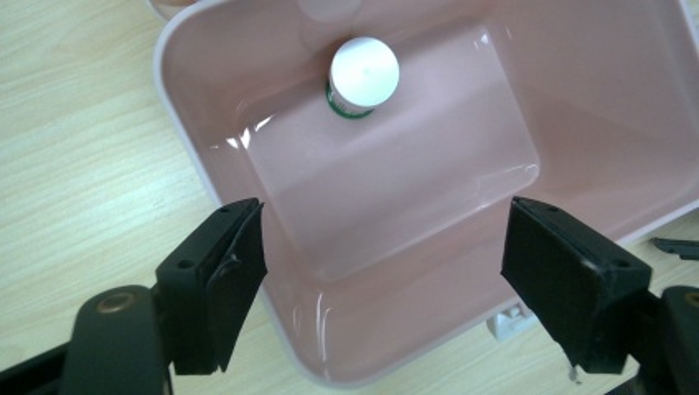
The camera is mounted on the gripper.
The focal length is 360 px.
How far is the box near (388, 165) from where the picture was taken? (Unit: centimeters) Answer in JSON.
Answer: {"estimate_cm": 26.7}
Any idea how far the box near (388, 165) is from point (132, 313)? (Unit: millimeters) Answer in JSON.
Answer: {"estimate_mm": 222}
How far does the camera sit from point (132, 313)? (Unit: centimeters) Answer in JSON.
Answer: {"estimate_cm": 6.0}
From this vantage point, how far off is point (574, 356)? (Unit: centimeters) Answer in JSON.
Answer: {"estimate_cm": 7.6}
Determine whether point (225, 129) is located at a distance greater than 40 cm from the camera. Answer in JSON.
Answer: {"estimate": false}
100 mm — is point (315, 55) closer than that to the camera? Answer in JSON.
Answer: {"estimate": false}
